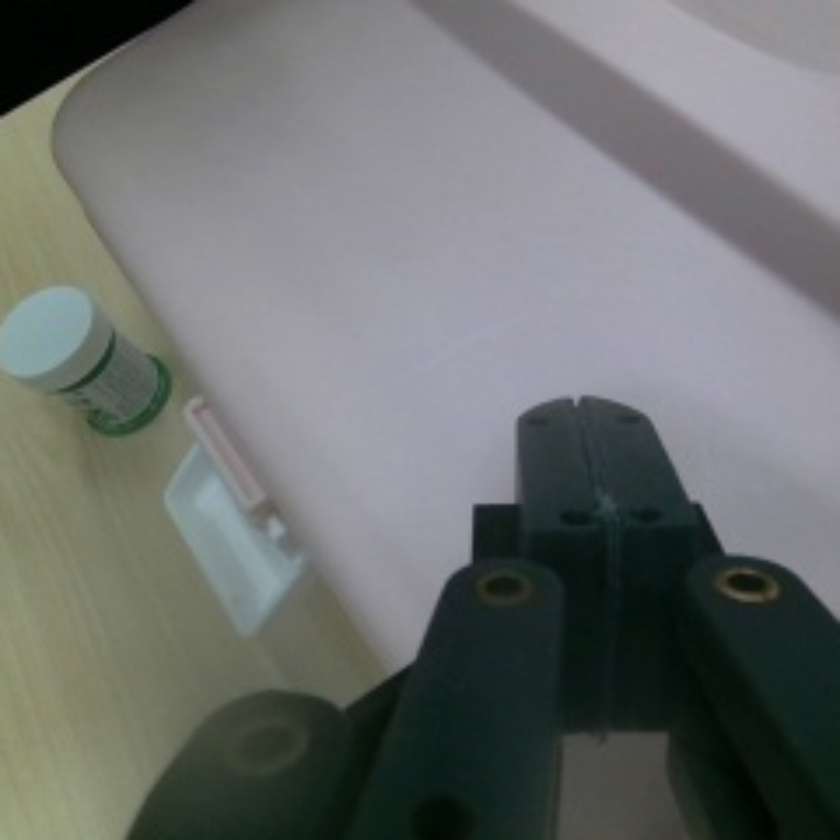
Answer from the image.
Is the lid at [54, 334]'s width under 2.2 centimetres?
no

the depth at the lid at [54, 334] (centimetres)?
28.2 centimetres

